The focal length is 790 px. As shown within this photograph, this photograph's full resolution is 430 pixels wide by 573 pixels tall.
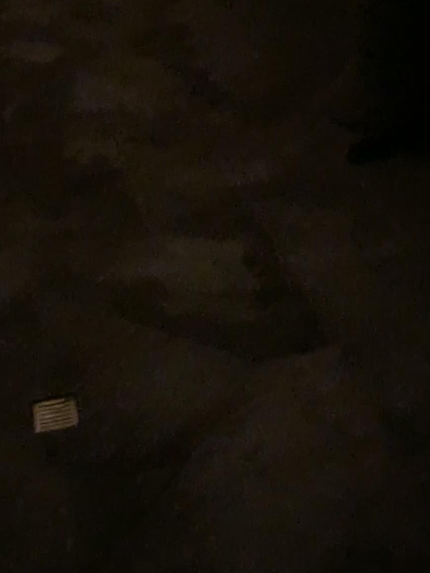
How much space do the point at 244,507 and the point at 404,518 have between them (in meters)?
0.45

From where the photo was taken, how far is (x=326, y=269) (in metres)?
3.09

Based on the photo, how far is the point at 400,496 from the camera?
221cm

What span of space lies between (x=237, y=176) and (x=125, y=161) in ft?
1.87

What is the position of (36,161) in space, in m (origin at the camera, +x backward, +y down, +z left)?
(-3.91, -0.61, 0.87)

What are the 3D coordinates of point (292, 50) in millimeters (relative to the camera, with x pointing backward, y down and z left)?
(-4879, -1424, -473)

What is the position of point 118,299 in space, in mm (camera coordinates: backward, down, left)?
(-2998, 50, 368)

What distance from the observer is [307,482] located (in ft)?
7.44

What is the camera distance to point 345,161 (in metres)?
3.74

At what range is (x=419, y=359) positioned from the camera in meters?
2.65

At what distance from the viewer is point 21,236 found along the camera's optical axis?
339cm

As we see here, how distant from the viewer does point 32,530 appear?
218 cm

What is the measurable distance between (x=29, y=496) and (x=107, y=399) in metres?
0.43

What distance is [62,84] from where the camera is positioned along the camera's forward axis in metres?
4.68

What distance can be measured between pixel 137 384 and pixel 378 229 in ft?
4.24

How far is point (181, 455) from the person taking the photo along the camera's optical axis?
2.37 meters
